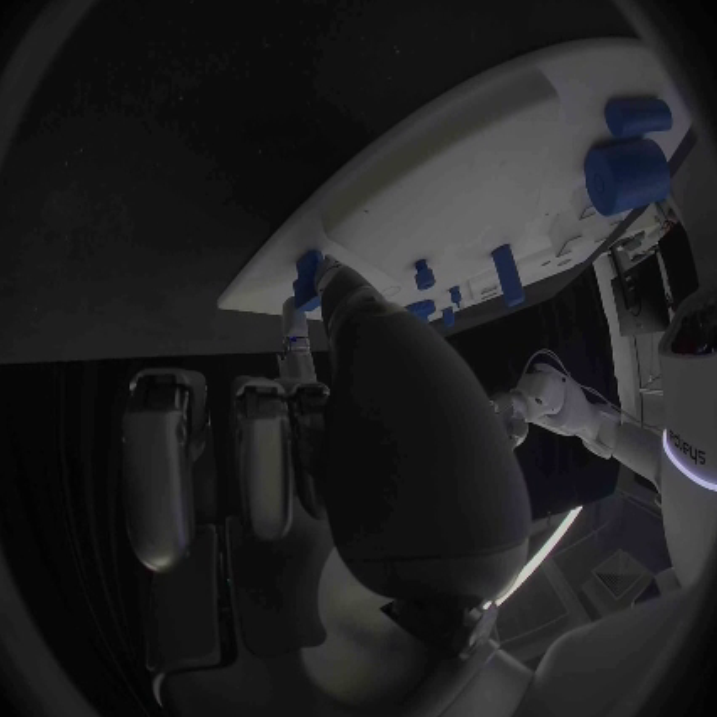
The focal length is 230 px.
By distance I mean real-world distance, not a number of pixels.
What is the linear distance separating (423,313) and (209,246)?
258mm

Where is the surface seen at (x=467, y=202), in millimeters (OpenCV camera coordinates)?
(54, -61, 95)

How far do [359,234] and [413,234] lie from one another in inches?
1.25

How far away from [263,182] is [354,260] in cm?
7.8

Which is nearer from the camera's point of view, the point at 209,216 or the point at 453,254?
the point at 209,216

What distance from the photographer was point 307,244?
12.2cm

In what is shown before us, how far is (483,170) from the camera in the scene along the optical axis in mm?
76

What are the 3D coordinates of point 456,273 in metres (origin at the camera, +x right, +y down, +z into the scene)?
(0.086, -0.058, 0.181)

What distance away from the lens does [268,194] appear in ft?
0.297

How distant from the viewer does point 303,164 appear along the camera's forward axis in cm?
8.2

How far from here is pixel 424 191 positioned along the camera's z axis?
0.084 m

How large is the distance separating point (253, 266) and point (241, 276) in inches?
0.58

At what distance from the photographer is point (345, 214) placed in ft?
0.293

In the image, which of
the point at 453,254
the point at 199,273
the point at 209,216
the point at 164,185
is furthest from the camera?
the point at 453,254

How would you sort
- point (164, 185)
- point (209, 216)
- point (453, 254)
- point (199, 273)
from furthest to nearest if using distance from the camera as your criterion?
point (453, 254)
point (199, 273)
point (209, 216)
point (164, 185)

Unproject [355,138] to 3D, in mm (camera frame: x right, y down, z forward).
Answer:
(0, -73, 77)

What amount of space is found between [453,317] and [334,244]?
0.992 ft

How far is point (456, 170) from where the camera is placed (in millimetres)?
75

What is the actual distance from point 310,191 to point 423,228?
59 millimetres

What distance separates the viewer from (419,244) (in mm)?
125

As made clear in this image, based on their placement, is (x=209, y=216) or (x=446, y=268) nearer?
(x=209, y=216)

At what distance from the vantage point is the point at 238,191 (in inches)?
3.23
